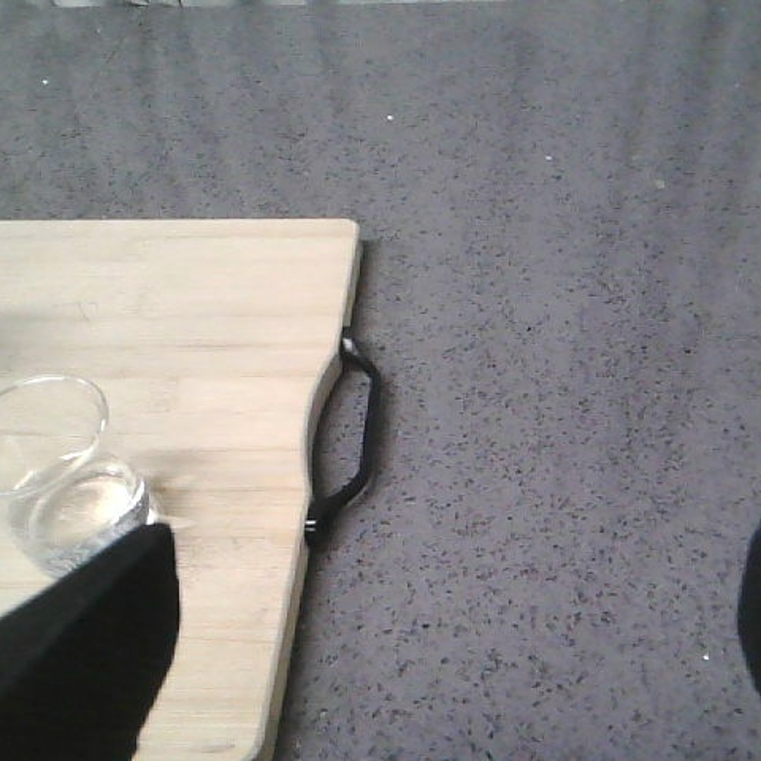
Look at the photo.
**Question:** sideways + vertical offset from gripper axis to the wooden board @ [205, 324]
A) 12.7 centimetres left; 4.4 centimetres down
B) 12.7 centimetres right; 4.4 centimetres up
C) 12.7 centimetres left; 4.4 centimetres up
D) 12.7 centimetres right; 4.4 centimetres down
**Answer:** A

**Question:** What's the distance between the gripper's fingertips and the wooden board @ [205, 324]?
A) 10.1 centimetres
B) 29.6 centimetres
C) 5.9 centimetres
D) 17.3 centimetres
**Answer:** B

